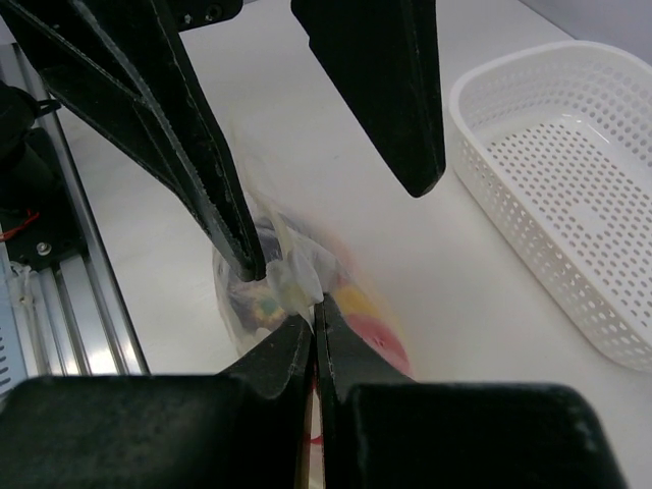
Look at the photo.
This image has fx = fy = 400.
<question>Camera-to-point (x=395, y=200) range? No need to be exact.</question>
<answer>440 mm</answer>
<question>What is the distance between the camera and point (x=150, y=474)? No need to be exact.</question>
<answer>29 mm</answer>
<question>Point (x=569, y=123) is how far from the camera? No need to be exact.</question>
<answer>490 mm</answer>
